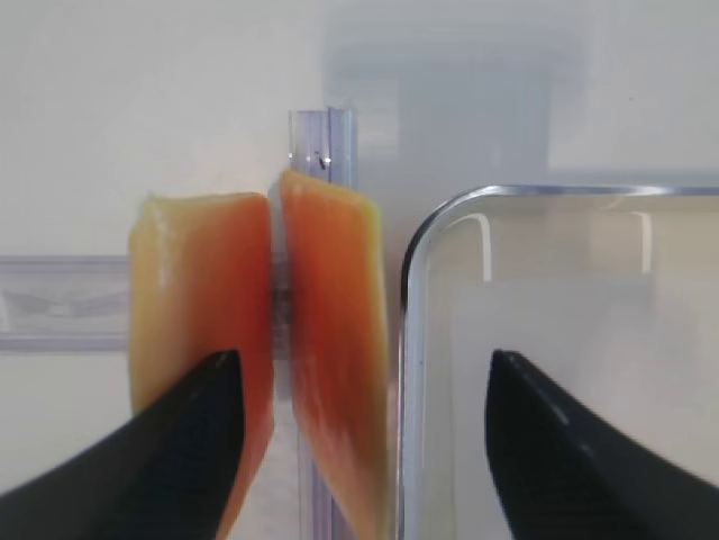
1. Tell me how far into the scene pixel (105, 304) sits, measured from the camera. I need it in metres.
0.200 meters.
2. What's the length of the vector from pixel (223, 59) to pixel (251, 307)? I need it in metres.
0.083 meters.
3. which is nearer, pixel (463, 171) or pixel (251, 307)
Pixel (251, 307).
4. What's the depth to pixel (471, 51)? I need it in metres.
0.180 meters.
